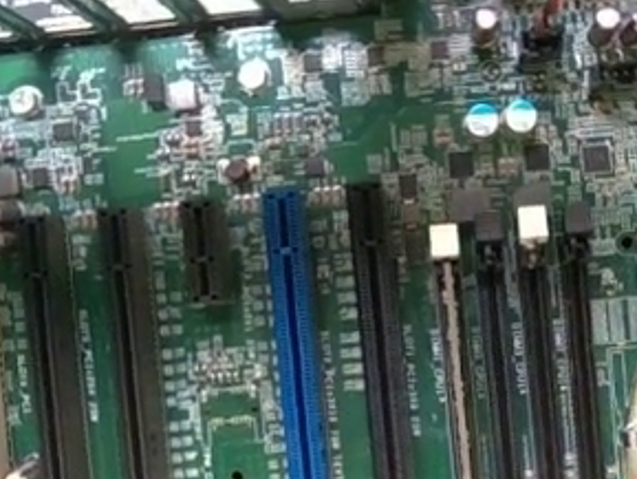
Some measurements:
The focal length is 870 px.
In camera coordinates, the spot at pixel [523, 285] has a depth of 20.9 centimetres.
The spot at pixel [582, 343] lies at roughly 20.5 centimetres from the camera.
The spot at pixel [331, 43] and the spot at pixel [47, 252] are 8.7 centimetres apart.
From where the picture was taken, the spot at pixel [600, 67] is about 20.1 centimetres away.
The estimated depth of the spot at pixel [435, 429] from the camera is 21.3 centimetres.
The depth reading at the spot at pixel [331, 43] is 22.1 centimetres.
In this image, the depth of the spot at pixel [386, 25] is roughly 22.0 centimetres.
